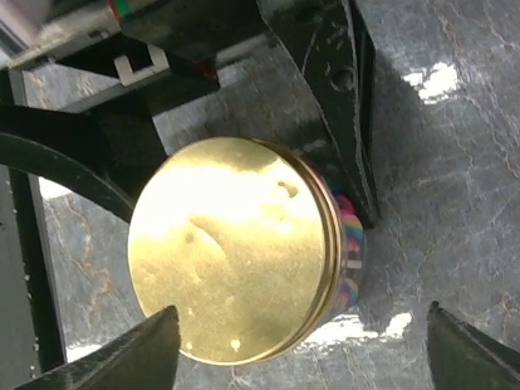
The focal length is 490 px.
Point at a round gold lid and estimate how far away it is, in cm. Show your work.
Pixel: (229, 244)
Opposite edges: (155, 176), (305, 326)
Size in pixels = sqrt((305 - 155)^2 + (326 - 176)^2) = 212 px
True size: about 8.0 cm
Distance from the camera = focal length * true size / size in pixels = 490 * 8.0 / 212 = 18.5 cm
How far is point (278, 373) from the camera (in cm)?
25.1
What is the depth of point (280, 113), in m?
0.240
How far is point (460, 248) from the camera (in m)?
0.216
